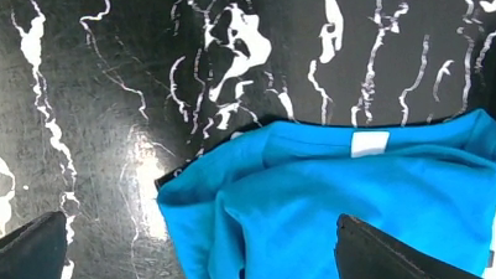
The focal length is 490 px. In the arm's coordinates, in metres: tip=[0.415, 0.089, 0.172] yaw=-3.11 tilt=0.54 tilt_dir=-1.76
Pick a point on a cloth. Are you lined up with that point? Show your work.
Cloth: at (251, 212)
Spot straight below the gripper: (165, 107)
Error right in the picture: about 0.046 m
Error up in the picture: about -0.055 m
Picture right, in the arm's axes = (cos(yaw), sin(yaw)) = (cos(-3.11), sin(-3.11)) = (-1.000, -0.032)
Picture up, in the arm's axes = (-sin(yaw), cos(yaw)) = (0.032, -1.000)
Move = error right * picture right + error up * picture up = 0.046 * (-1.000, -0.032) + (-0.055) * (0.032, -1.000) = (-0.048, 0.054) m
New position = tip + move = (0.415, 0.089) + (-0.048, 0.054) = (0.367, 0.143) m
Distance to move = sqrt((-0.048)^2 + 0.054^2) = 0.072 m
Lined up (within 0.02 m)? 0.072 >= 0.02, so no
